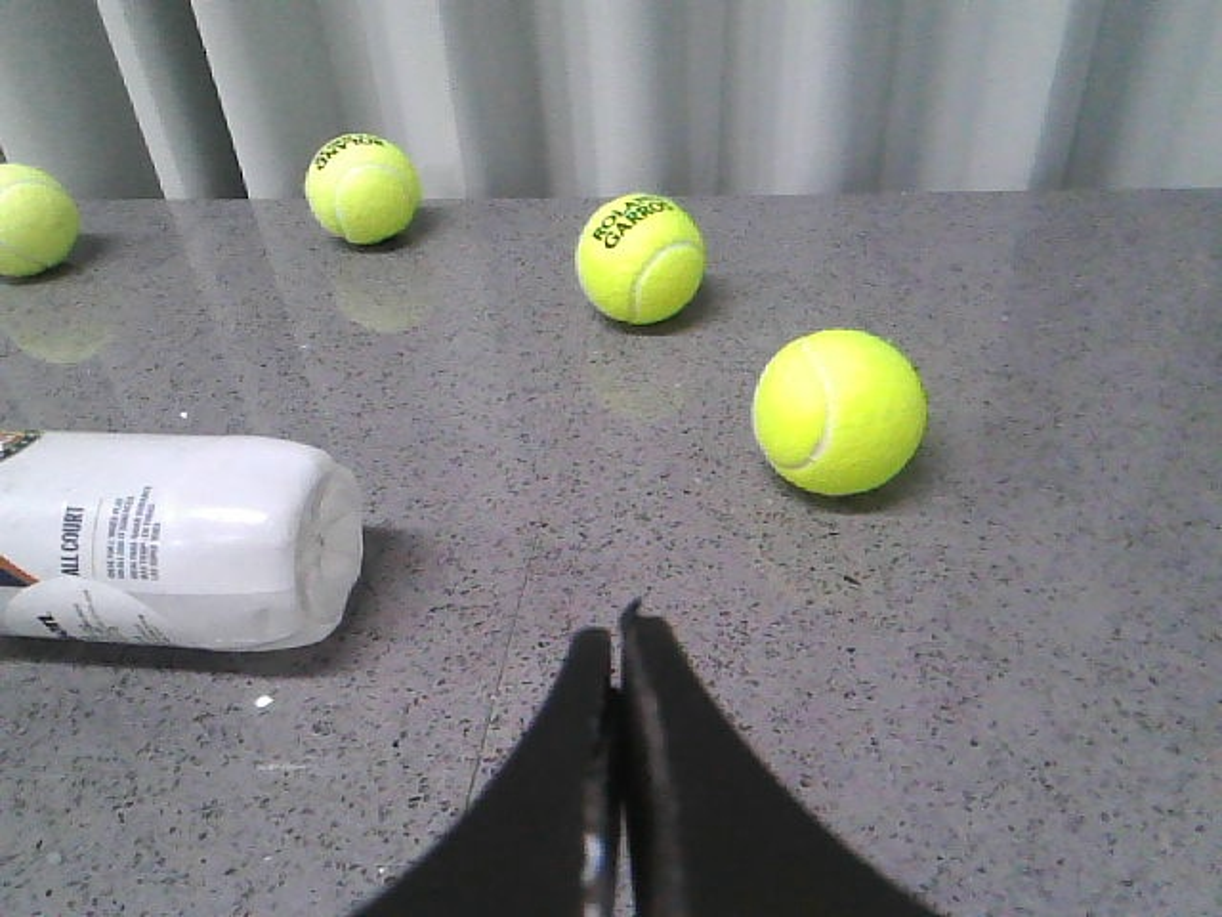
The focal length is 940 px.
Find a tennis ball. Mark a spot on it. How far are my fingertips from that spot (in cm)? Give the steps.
Where the fingertips would meet: pixel (629, 694), depth ≈ 11.7 cm
Tennis ball: pixel (837, 409), depth ≈ 35.0 cm
Forward = object depth − fingertip depth = 35.0 − 11.7 = 23.3 cm
Right of the fingertips ≈ 8.3 cm
Down from the fingertips ≈ -4.2 cm
Distance = √(forward² + right² + down²) = √(23.3² + 8.3² + (-4.2)²) = 25.1 cm
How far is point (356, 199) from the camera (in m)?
0.57
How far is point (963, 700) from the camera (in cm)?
30.5
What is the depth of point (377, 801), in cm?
28.7
